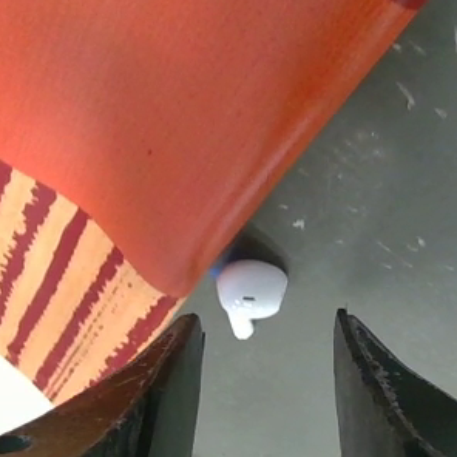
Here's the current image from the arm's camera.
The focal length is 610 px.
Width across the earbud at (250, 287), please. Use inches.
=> 0.7 inches.
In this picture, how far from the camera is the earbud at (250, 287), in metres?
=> 0.151 metres.
